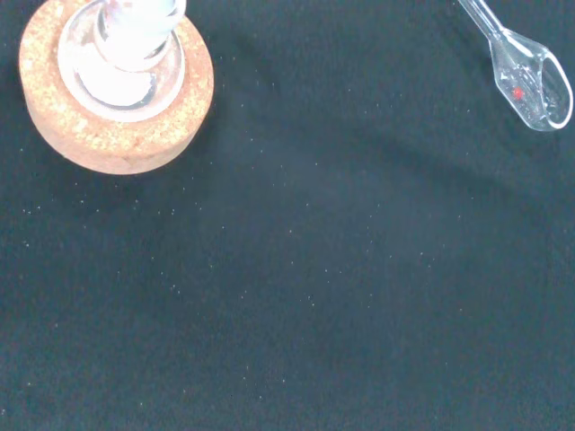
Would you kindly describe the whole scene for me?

A dark surface with small pale specks fills most of the view. At the top left, a clear glass vessel rests on a round cork ring, partly cut off by the edge of the photo. At the top right there is a clear piece of glassware with a narrow stem, a wider end and a small red mark.

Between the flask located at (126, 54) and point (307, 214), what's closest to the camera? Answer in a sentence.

Comparing the flask located at (126, 54) and point (307, 214), the smaller distance from the camera belongs to the flask located at (126, 54).

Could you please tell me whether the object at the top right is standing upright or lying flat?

Lying flat

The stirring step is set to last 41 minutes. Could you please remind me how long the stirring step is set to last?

41 minutes

